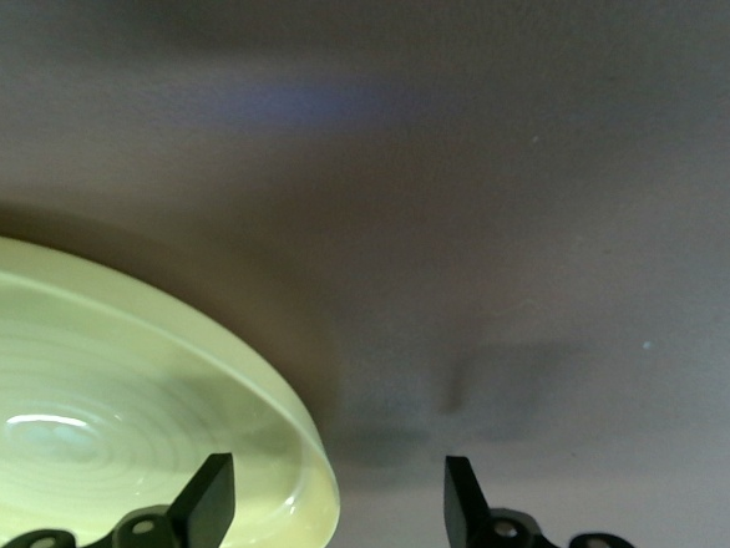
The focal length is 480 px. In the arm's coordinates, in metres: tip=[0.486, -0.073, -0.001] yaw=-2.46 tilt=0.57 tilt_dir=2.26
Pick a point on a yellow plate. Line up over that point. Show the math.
Yellow plate: at (110, 386)
Going straight down, the gripper lands at: (342, 476)
Offset right in the image ≈ -0.064 m
Offset up in the image ≈ 0.045 m
Image right, in the arm's axes = (cos(yaw), sin(yaw)) = (cos(-2.46), sin(-2.46)) = (-0.777, -0.630)
Image up, in the arm's axes = (-sin(yaw), cos(yaw)) = (0.630, -0.777)
Move = offset right · image right + offset up · image up = -0.064 · (-0.777, -0.630) + 0.045 · (0.630, -0.777) = (0.078, 0.005) m
New position = tip + move = (0.486, -0.073) + (0.078, 0.005) = (0.564, -0.068) m
Length of the move = √(0.078² + 0.005²) = 0.078 m
Lined up before moving (within 0.02 m)? 0.078 ≥ 0.02, so no
